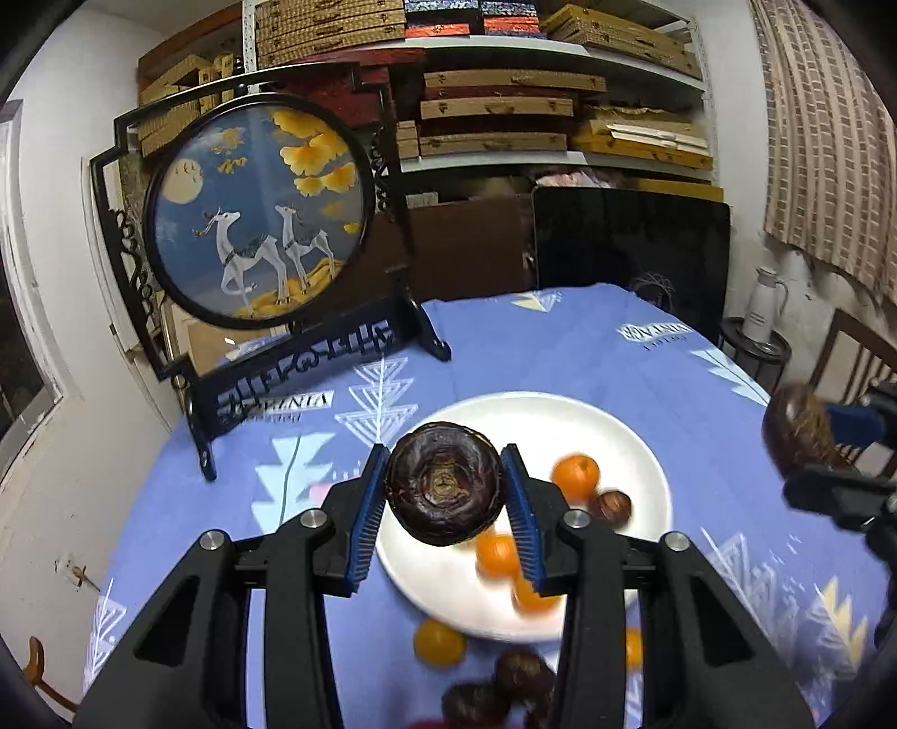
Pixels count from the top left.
Q1. How far off is the white plate at (549,429) from the small orange fruit at (577,474)? (in cm) Return JSON.
A1. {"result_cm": 9}

Q2. How far off is the black ornate stand at (219,398) from the dark brown fruit at (443,471)? (in cm) Return JSON.
A2. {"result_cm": 42}

Q3. Who's closer to the camera, the dark brown fruit at (443,471) or the white plate? Return JSON.
A3. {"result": "dark brown fruit"}

Q4. Quick check: the dark brown fruit at (443,471) wider than 6 cm? Return JSON.
A4. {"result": false}

Q5. The black ornate stand at (219,398) or the small orange fruit at (577,474): which one is nearer the camera? Return JSON.
A5. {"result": "small orange fruit"}

